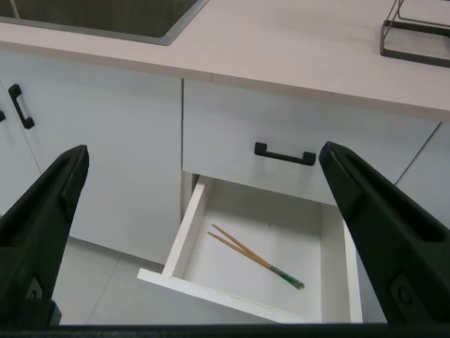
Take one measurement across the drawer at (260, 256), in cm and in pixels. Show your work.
Actual size ≈ 32.4 cm
Edges: (176, 237), (357, 279)
Size in pixels = sqrt((357 - 176)^2 + (279 - 237)^2) = 186 px
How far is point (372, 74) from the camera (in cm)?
46.6
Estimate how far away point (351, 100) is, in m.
0.425
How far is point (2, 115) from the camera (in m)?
0.682
